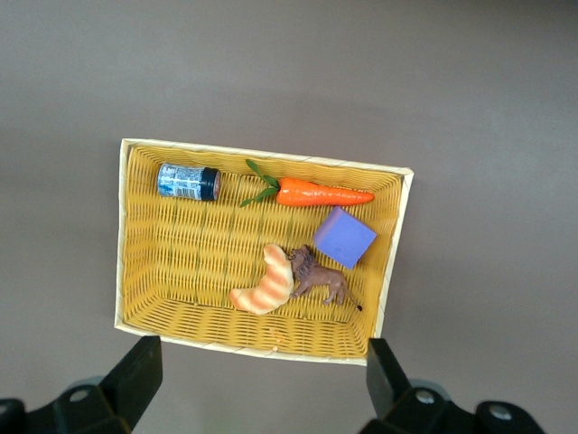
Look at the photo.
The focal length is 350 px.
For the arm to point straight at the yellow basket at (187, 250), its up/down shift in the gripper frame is 3.6 cm down.
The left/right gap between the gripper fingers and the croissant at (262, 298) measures 2.9 cm to the left.
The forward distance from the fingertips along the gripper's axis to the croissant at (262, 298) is 35.0 cm.
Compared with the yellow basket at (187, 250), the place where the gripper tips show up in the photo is lower.
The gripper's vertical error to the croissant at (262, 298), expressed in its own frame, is 10.2 cm down.
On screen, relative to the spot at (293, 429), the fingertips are higher.
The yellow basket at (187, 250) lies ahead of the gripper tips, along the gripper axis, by 38.4 cm.
